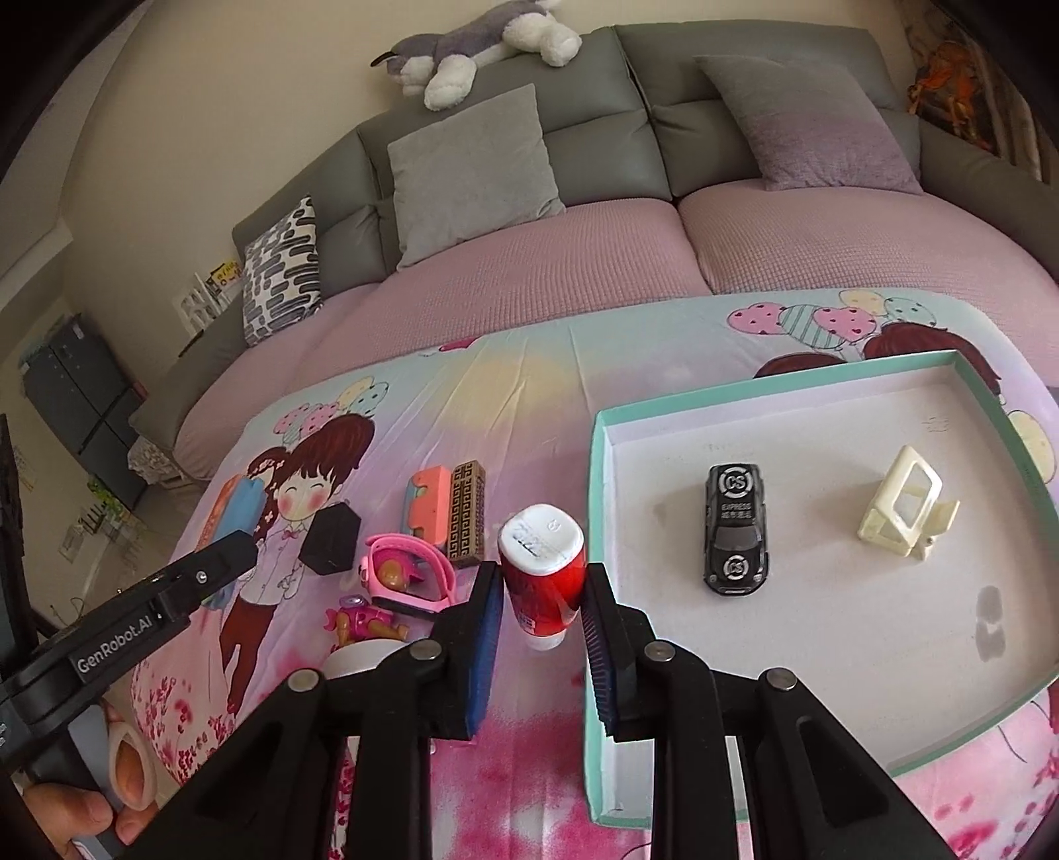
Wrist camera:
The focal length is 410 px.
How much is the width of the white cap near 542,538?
Close to 0.020 metres.
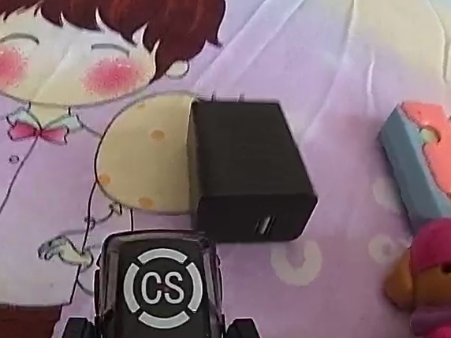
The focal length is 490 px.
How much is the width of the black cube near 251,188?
Close to 0.042 metres.
